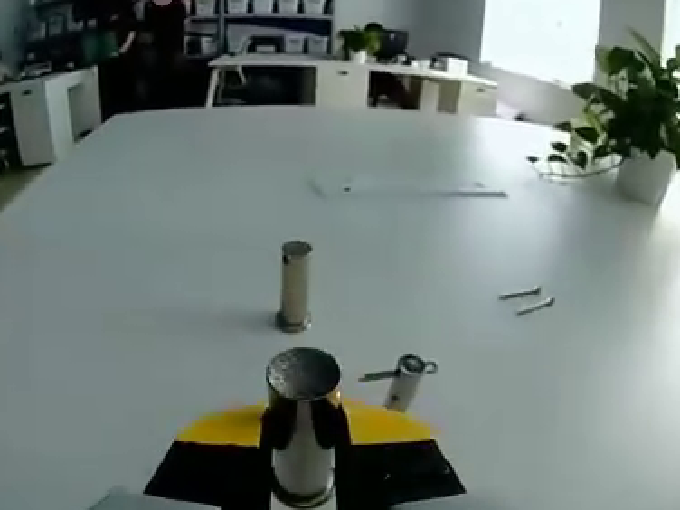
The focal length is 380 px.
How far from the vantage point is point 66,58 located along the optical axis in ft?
10.502

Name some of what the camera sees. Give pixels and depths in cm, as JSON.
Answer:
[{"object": "held pin", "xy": [304, 402], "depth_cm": 9.1}]

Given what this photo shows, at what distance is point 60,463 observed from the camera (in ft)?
0.478

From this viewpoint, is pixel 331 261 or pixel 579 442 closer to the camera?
pixel 579 442

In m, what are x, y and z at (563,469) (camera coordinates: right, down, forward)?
(0.141, 0.131, 0.179)

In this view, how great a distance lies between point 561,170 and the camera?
2.313 ft

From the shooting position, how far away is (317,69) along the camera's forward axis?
2551 mm

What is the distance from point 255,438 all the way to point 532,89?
3.772m

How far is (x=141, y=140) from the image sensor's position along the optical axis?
641 millimetres

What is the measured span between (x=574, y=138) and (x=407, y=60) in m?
3.132

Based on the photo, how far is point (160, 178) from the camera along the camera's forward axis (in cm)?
48.6

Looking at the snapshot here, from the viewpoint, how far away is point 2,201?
1897 millimetres

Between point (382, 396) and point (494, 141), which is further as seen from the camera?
point (494, 141)

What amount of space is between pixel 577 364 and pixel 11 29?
21.105ft

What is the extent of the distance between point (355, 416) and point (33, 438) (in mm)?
201

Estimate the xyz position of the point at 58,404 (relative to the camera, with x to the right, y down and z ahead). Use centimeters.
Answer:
(-17.1, 9.6, 17.7)

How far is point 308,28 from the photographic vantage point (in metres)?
4.383

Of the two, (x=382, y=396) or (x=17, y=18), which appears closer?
(x=382, y=396)
